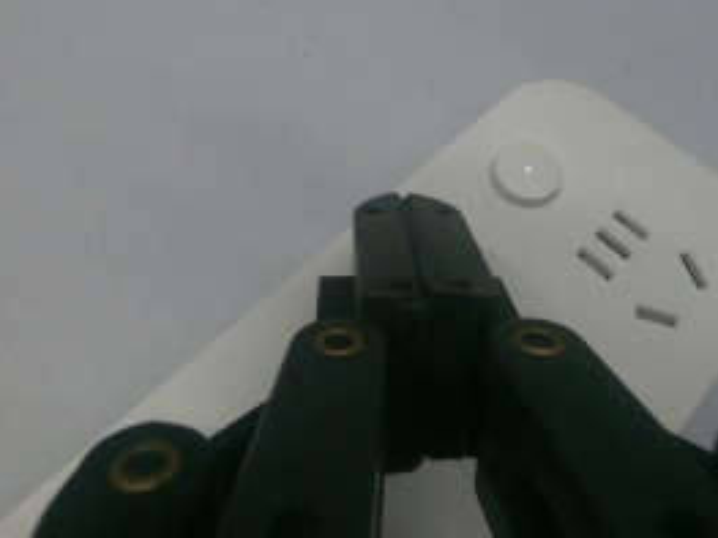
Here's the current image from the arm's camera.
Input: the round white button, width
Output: 1.4 cm.
